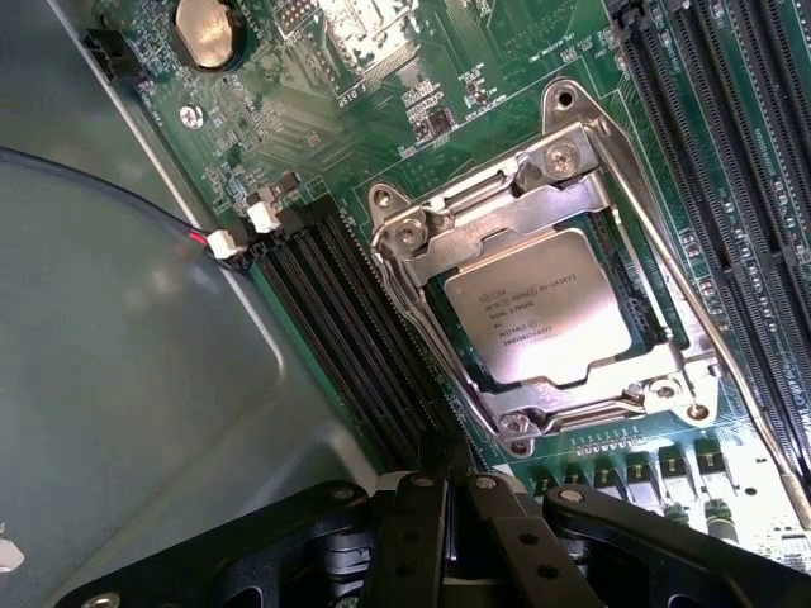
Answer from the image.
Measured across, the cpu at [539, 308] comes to 4 cm.
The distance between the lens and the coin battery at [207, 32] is 14 cm.
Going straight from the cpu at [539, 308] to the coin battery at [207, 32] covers 12 cm.
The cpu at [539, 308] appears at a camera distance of 14 cm.
